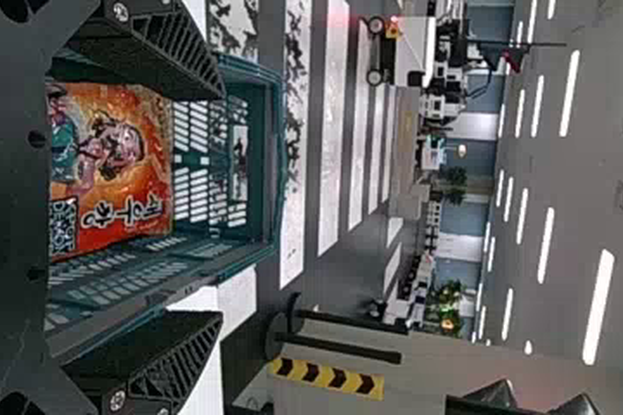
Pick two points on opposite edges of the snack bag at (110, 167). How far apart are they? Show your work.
Real size ≈ 14.9 cm
Edge pixels: (109, 84), (111, 242)
Size in the image = sqrt((111 - 109)^2 + (242 - 84)^2) = 158 px
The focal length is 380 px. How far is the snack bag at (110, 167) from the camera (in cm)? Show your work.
Depth = focal length * real size / size in the image = 380 * 14.9 / 158 = 35.8 cm
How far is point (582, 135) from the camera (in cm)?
488.5
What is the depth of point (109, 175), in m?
0.350
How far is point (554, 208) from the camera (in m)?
5.818
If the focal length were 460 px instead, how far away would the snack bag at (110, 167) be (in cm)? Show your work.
Depth = focal length * real size / size in the image = 460 * 14.9 / 158 = 43.4 cm
